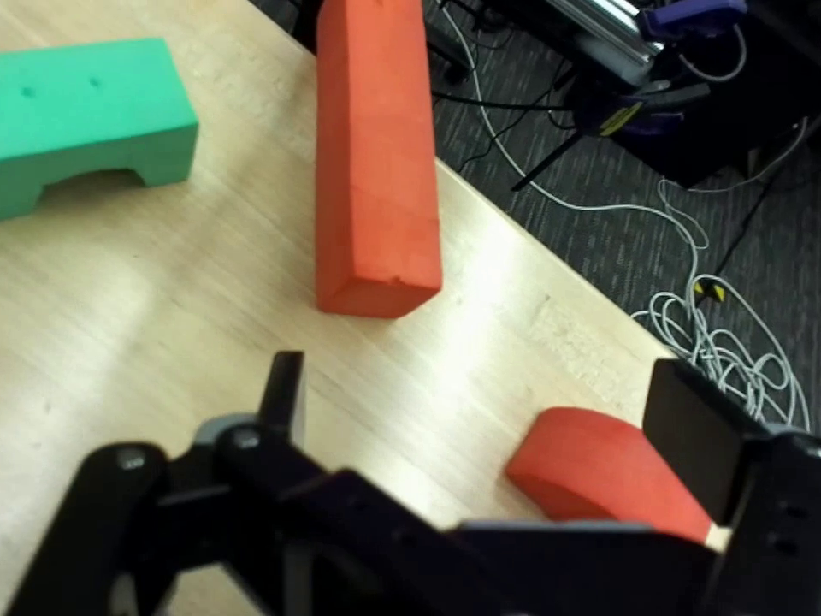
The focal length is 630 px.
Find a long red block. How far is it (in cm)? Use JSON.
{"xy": [386, 154], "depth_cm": 23.5}
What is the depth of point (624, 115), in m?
0.64
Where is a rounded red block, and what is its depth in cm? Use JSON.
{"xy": [586, 467], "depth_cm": 23.3}
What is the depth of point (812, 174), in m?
2.29
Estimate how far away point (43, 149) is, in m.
0.19
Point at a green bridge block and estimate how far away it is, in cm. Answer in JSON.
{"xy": [63, 121], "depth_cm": 19.5}
